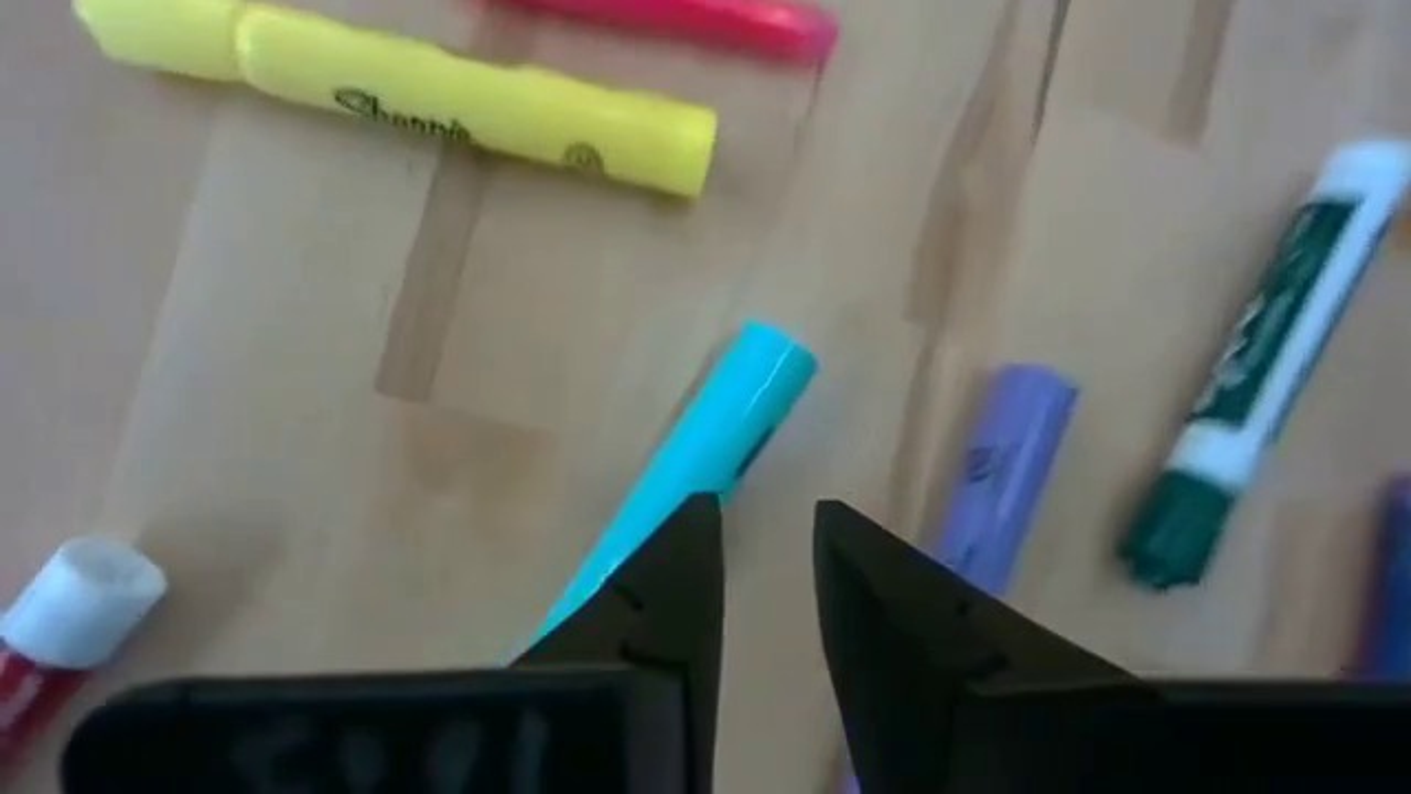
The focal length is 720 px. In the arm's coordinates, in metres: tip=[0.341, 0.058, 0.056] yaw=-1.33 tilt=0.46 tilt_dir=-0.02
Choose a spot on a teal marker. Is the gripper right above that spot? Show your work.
Teal marker: pixel (688, 459)
Going straight down, the gripper lands at: (729, 511)
Gap right in the image ≈ -0.010 m
Gap up in the image ≈ 0.011 m
Image right, in the arm's axes = (cos(yaw), sin(yaw)) = (cos(-1.33), sin(-1.33)) = (0.238, -0.971)
Image up, in the arm's axes = (-sin(yaw), cos(yaw)) = (0.971, 0.238)
Move = gap right · image right + gap up · image up = -0.010 · (0.238, -0.971) + 0.011 · (0.971, 0.238) = (0.008, 0.012) m
New position = tip + move = (0.341, 0.058) + (0.008, 0.012) = (0.349, 0.070) m
Length of the move = √(0.008² + 0.012²) = 0.014 m
Lined up (within 0.02 m)? 0.014 < 0.02, so yes
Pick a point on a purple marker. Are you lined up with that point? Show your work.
Purple marker: pixel (1004, 468)
Going straight down, the gripper lands at: (729, 511)
Gap right in the image ≈ 0.058 m
Gap up in the image ≈ 0.009 m
Image right, in the arm's axes = (cos(yaw), sin(yaw)) = (cos(-1.33), sin(-1.33)) = (0.238, -0.971)
Image up, in the arm's axes = (-sin(yaw), cos(yaw)) = (0.971, 0.238)
Move = gap right · image right + gap up · image up = 0.058 · (0.238, -0.971) + 0.009 · (0.971, 0.238) = (0.023, -0.054) m
New position = tip + move = (0.341, 0.058) + (0.023, -0.054) = (0.364, 0.004) m
Length of the move = √(0.023² + (-0.054)²) = 0.059 m
Lined up (within 0.02 m)? 0.059 ≥ 0.02, so no
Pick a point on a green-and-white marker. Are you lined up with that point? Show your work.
Green-and-white marker: pixel (1246, 362)
Going straight down, the gripper lands at: (729, 511)
Gap right in the image ≈ 0.121 m
Gap up in the image ≈ 0.034 m
Image right, in the arm's axes = (cos(yaw), sin(yaw)) = (cos(-1.33), sin(-1.33)) = (0.238, -0.971)
Image up, in the arm's axes = (-sin(yaw), cos(yaw)) = (0.971, 0.238)
Move = gap right · image right + gap up · image up = 0.121 · (0.238, -0.971) + 0.034 · (0.971, 0.238) = (0.062, -0.109) m
New position = tip + move = (0.341, 0.058) + (0.062, -0.109) = (0.403, -0.051) m
Length of the move = √(0.062² + (-0.109)²) = 0.125 m
Lined up (within 0.02 m)? 0.125 ≥ 0.02, so no
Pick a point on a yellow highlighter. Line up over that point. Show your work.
Yellow highlighter: pixel (442, 100)
Going straight down, the gripper lands at: (729, 511)
Gap right in the image ≈ -0.059 m
Gap up in the image ≈ 0.079 m
Image right, in the arm's axes = (cos(yaw), sin(yaw)) = (cos(-1.33), sin(-1.33)) = (0.238, -0.971)
Image up, in the arm's axes = (-sin(yaw), cos(yaw)) = (0.971, 0.238)
Move = gap right · image right + gap up · image up = -0.059 · (0.238, -0.971) + 0.079 · (0.971, 0.238) = (0.063, 0.076) m
New position = tip + move = (0.341, 0.058) + (0.063, 0.076) = (0.404, 0.134) m
Length of the move = √(0.063² + 0.076²) = 0.099 m
Lined up already (within 0.02 m)? 0.099 ≥ 0.02, so no
